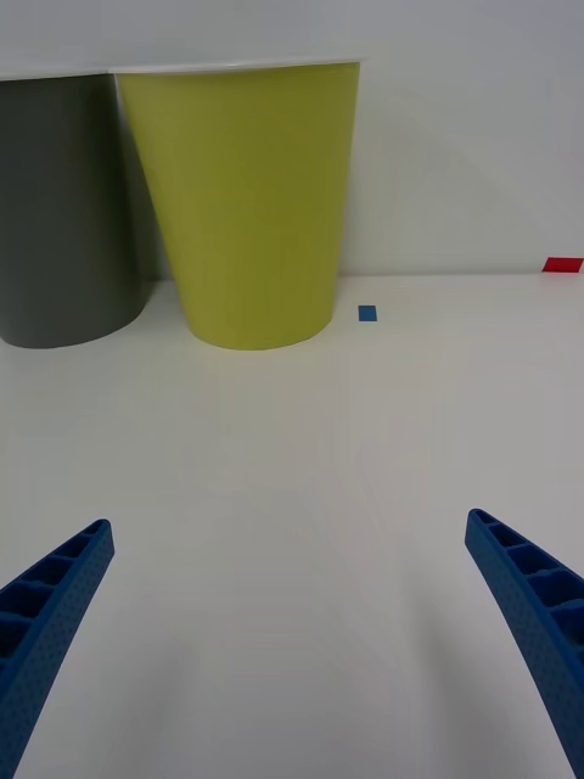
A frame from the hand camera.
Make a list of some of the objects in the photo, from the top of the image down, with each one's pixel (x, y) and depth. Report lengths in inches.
yellow-green paper cup: [246, 167]; 14.0 in
dark gray paper cup: [69, 275]; 17.4 in

